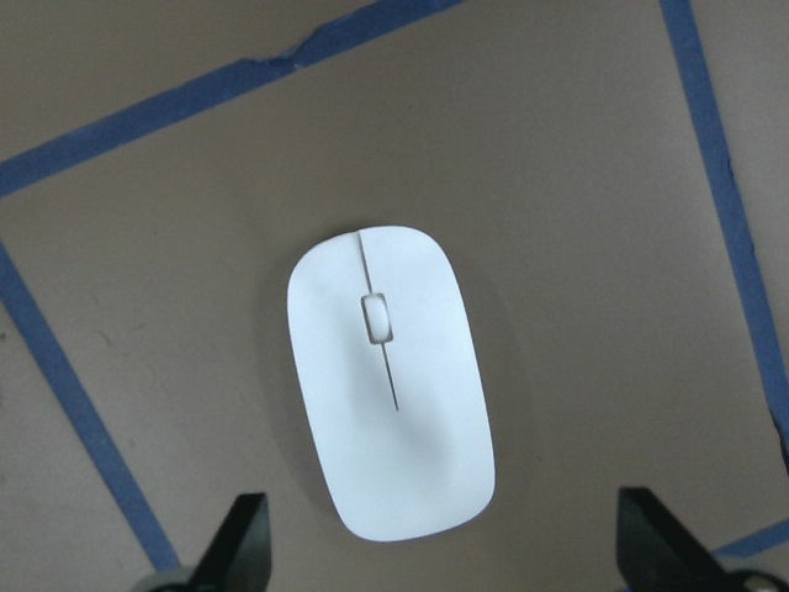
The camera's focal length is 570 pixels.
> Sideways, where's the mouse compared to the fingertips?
1.6 centimetres to the left
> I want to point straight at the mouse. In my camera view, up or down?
up
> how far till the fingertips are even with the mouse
2.5 centimetres
